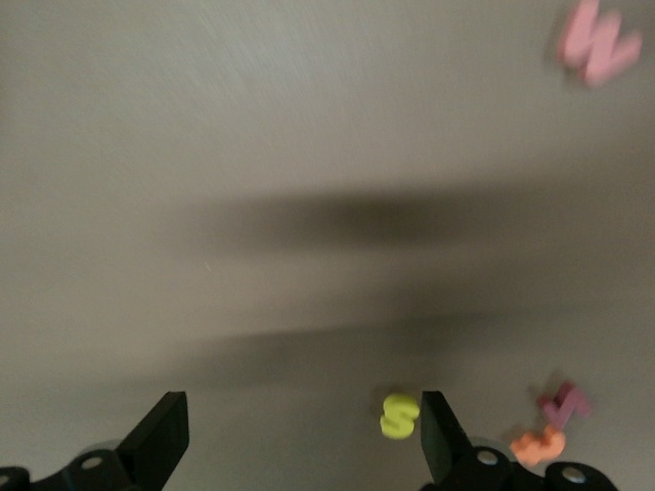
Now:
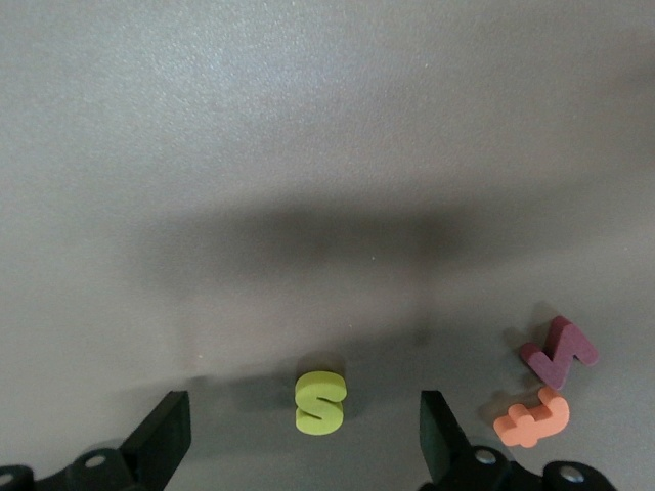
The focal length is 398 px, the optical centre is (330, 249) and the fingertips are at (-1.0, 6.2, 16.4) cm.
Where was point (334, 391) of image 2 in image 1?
[411, 411]
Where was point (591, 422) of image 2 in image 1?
[578, 452]
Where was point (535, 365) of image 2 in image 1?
[547, 411]
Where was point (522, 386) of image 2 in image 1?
[536, 422]
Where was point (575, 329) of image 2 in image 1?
[579, 391]
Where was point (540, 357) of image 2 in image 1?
[552, 406]
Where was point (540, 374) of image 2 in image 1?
[550, 417]
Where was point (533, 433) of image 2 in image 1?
[538, 454]
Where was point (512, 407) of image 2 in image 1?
[525, 435]
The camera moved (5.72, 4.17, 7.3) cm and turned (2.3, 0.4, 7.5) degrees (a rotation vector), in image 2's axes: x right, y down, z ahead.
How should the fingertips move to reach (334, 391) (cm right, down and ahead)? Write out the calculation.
Match in image 1: (411, 411)
Lens distortion: small
With the camera's turn undone = (411, 411) rotated by (-2.3, -0.4, -7.5) degrees = (431, 418)
Disparity in x = 431 - 334 = 97 px
Pixels from centre = 431 - 330 = 101 px
Depth = (focal length * move right - pixels from centre * move ahead) / disparity = (398 * 5.72 - 101 * 7.3) / 97 = (2276.56 - 737.3) / 97 = 1539.26 / 97 = 15.9 cm
Right of the camera = (x - centre x) * depth / focal length = (334 - 330) * 15.9 / 398 = 0.2 cm
Down from the camera = (y - centre y) * depth / focal length = (391 - 249) * 15.9 / 398 = 5.7 cm
Offset = (right, down, depth) - fingertips = (0.2, 5.7, 15.9) - (-1.0, 6.2, 16.4) = (1.2, -0.5, -0.5) cm
Between the fingers? yes
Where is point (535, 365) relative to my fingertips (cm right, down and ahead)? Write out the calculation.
Match in image 1: (547, 411)
Lens distortion: small
With the camera's turn undone = (547, 411) rotated by (-2.3, -0.4, -7.5) degrees = (567, 399)
Disparity in y = 399 - 365 = 34 px
Pixels from centre = 399 - 249 = 150 px
Depth = (focal length * move down - pixels from centre * move ahead) / disparity = (398 * 4.17 - 150 * 7.3) / 34 = (1659.66 - 1095) / 34 = 564.66 / 34 = 16.6 cm
Right of the camera = (x - centre x) * depth / focal length = (535 - 330) * 16.6 / 398 = 8.6 cm
Down from the camera = (y - centre y) * depth / focal length = (365 - 249) * 16.6 / 398 = 4.8 cm
Offset = (right, down, depth) - fingertips = (8.6, 4.8, 16.6) - (-1.0, 6.2, 16.4) = (9.6, -1.4, 0.2) cm
Between the fingers? no
